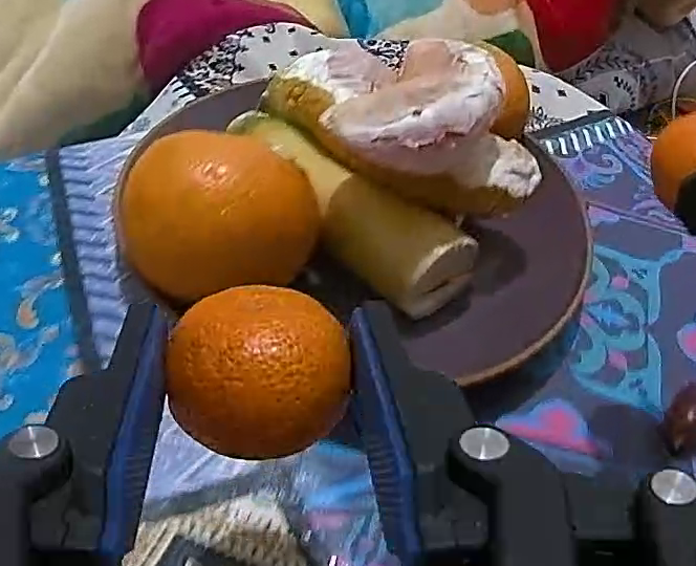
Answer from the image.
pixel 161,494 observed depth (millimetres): 183
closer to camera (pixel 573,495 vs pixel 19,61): pixel 573,495
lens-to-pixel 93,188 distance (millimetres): 268
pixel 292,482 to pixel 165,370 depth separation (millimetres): 81
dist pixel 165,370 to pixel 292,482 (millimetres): 95
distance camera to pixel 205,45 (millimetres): 419
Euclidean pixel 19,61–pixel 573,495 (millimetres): 462
